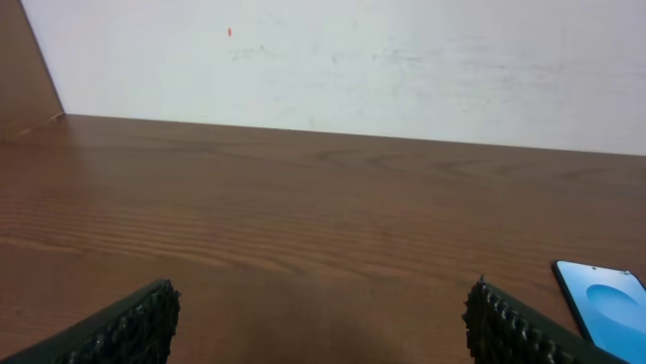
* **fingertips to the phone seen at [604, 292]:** 0.35 m.
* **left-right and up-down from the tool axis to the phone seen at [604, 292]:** Right: 0.26 m; down: 0.16 m.
